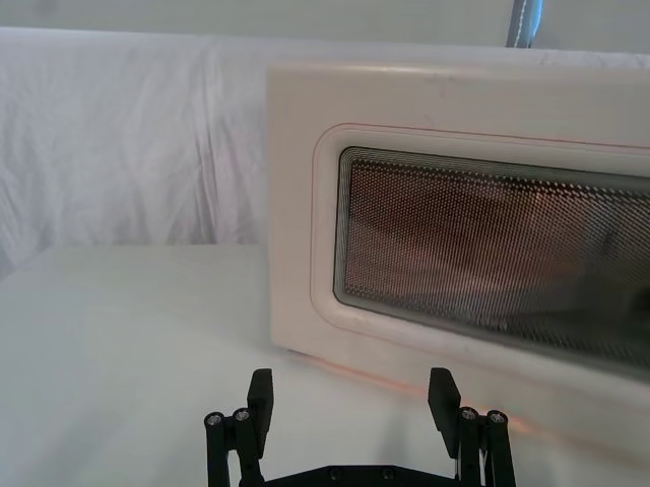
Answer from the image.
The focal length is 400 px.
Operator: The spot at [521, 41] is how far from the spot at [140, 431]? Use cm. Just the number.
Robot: 97
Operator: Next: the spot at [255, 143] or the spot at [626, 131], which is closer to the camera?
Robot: spot at [626, 131]
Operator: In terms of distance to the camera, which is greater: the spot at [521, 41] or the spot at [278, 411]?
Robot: spot at [521, 41]
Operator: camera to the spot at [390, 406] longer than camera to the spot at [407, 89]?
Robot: yes
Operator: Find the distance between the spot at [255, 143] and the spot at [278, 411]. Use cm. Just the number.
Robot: 45
